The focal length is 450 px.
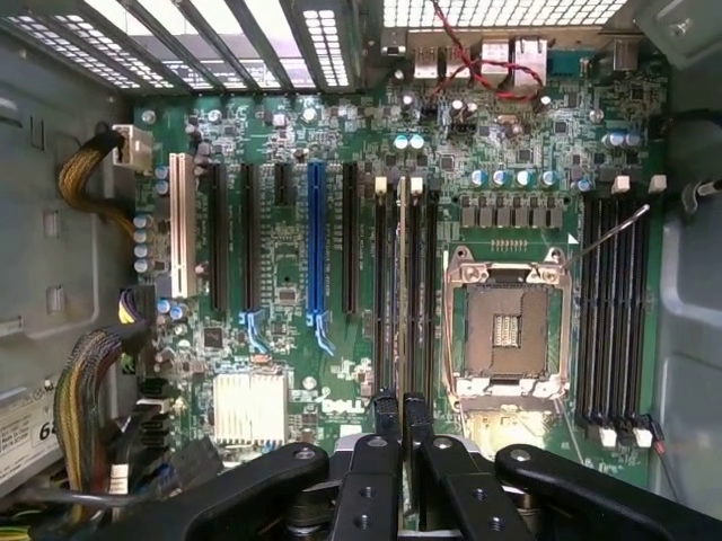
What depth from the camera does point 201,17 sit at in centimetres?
18.1

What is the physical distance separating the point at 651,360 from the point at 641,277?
2.00 inches

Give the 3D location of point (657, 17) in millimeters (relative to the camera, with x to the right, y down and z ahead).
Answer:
(134, -117, 198)

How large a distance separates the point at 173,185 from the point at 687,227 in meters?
0.294

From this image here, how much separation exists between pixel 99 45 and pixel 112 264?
0.120 meters

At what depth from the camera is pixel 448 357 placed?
270mm

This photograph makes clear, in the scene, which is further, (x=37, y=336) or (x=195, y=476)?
(x=195, y=476)

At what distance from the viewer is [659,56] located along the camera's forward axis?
25.6 cm

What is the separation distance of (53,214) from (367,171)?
0.168 meters

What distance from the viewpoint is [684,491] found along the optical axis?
0.243 m

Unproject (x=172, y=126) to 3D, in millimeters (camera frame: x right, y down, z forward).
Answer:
(-116, -92, 271)

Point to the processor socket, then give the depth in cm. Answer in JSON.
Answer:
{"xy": [504, 328], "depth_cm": 27.0}

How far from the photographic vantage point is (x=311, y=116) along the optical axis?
26.7cm

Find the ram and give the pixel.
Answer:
(403,283)

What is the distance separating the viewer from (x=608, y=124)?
26.0cm

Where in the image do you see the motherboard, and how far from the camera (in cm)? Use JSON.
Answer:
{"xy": [271, 272], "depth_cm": 27.6}

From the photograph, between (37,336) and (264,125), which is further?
(264,125)

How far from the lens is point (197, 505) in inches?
3.20

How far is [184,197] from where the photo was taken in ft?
0.853

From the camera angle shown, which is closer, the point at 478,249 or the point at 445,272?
the point at 445,272
